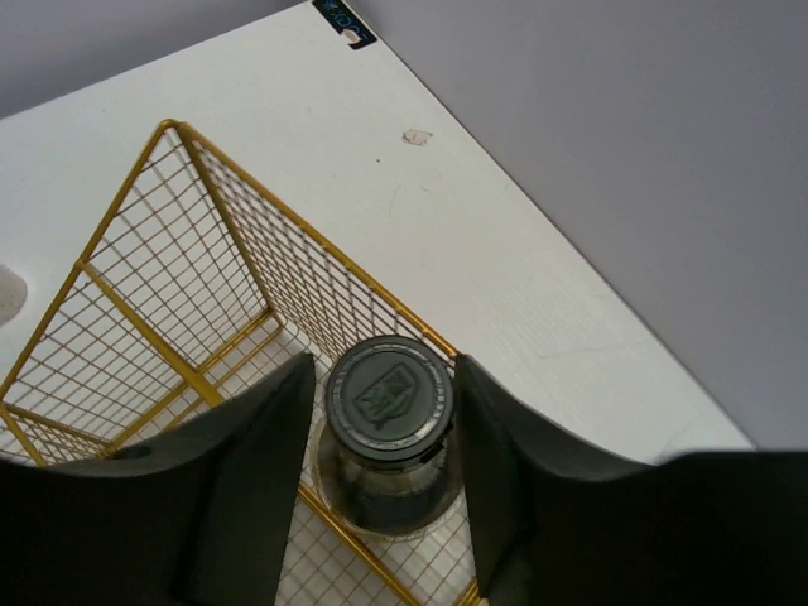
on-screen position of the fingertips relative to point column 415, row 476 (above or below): above
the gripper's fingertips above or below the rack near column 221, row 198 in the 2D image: below
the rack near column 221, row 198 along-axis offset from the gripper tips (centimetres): 13.8
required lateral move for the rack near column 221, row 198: left
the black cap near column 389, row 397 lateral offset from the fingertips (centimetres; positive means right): 0.3
